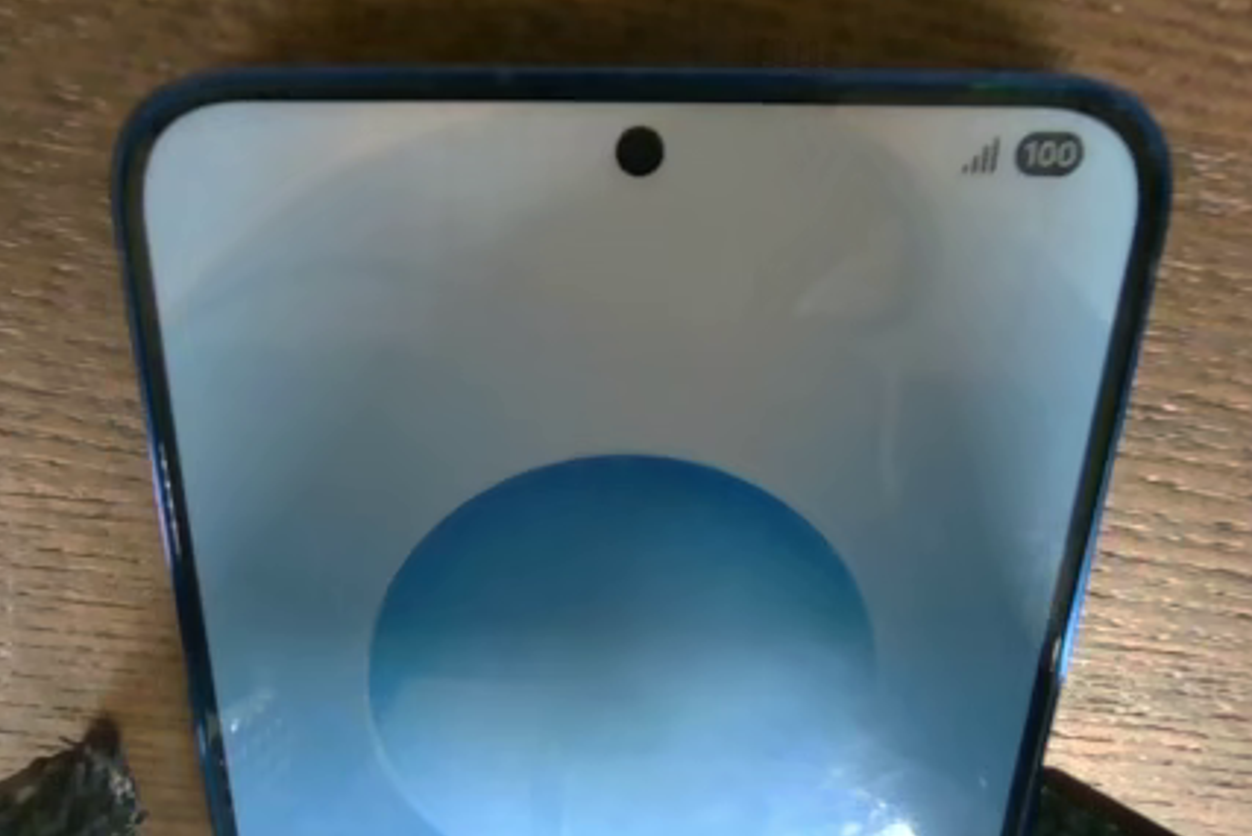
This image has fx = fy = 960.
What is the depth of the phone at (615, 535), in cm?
7.8
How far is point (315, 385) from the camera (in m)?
0.073
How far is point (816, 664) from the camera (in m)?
0.081
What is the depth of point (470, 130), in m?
0.066
